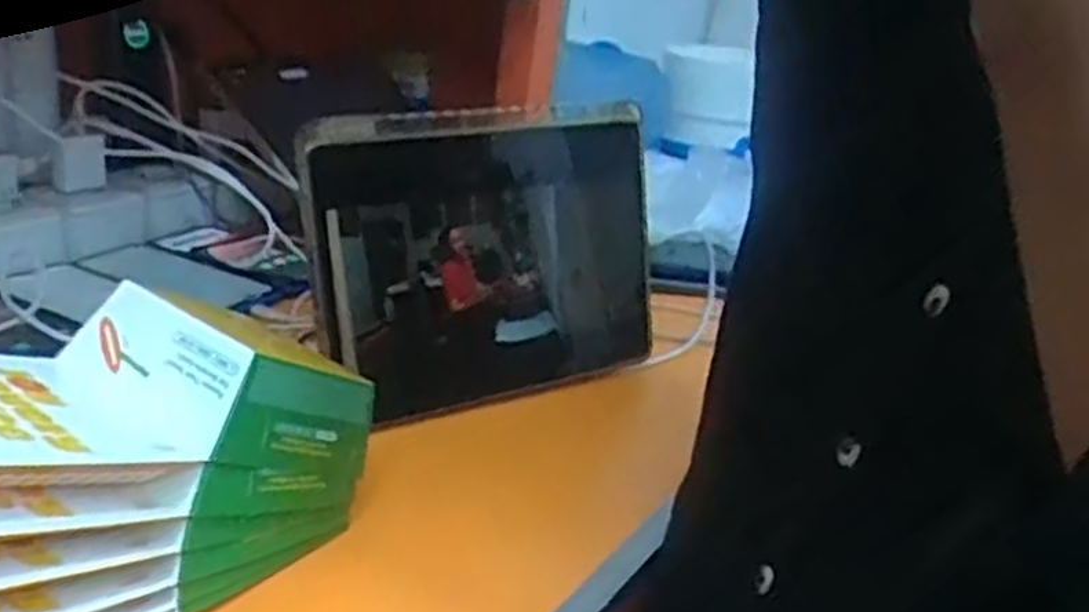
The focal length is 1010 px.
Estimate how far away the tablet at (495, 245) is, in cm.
63.3
